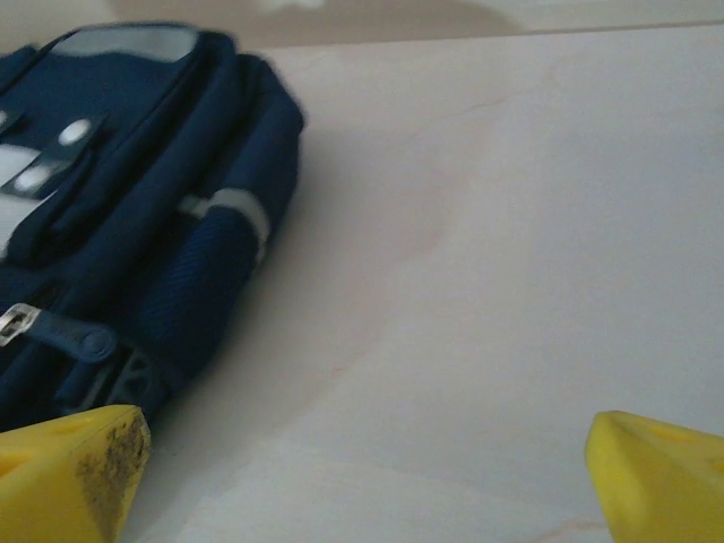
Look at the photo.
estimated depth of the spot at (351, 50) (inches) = 17.6
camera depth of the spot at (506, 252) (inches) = 9.5
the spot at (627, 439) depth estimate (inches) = 3.2
